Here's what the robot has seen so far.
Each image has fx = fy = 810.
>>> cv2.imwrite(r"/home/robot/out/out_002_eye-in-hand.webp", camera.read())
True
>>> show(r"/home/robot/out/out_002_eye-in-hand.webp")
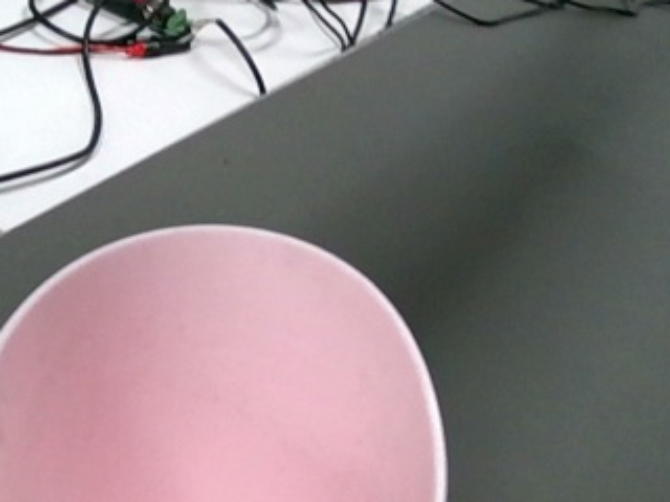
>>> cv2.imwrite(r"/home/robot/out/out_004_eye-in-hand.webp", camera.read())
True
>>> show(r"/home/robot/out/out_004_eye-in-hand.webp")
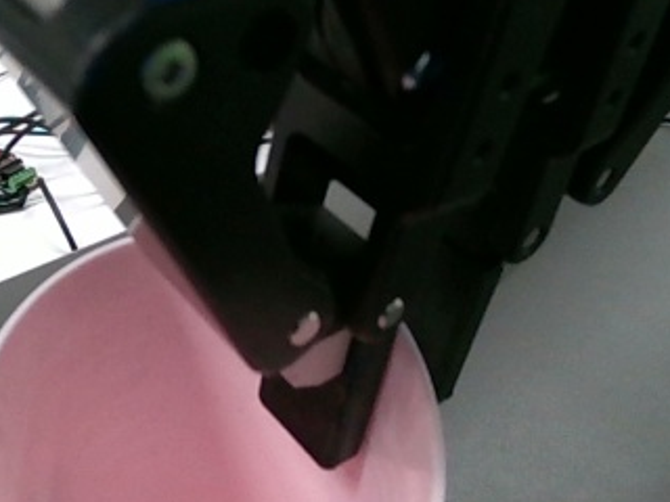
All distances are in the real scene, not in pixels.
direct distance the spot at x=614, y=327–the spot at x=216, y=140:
54 cm
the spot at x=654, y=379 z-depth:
54 cm
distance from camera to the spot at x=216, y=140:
8 cm
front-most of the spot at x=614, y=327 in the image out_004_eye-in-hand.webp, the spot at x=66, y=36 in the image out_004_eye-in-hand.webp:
the spot at x=66, y=36 in the image out_004_eye-in-hand.webp
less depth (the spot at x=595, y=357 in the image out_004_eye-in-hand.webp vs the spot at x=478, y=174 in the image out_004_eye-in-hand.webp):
the spot at x=478, y=174 in the image out_004_eye-in-hand.webp
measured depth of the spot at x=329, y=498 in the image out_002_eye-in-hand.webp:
15 cm
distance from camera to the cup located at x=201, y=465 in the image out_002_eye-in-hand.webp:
16 cm
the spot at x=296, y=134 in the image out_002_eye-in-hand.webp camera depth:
58 cm
